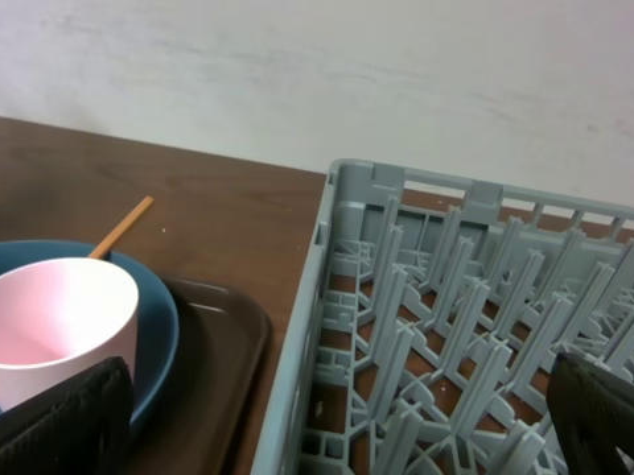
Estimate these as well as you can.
> I'm aiming for the white-pink cup near [44, 323]: left or right from here?
left
> From the wrist camera, does the grey dishwasher rack near [507, 304] show up left or right of the gripper?
right
> How far does the arm still need to advance before the fingertips are even with the white-pink cup near [44, 323] (centimeters)?
12.1
> Please tell me the depth of the grey dishwasher rack near [507, 304] as seen from the camera. Answer in centimeters.
33.8
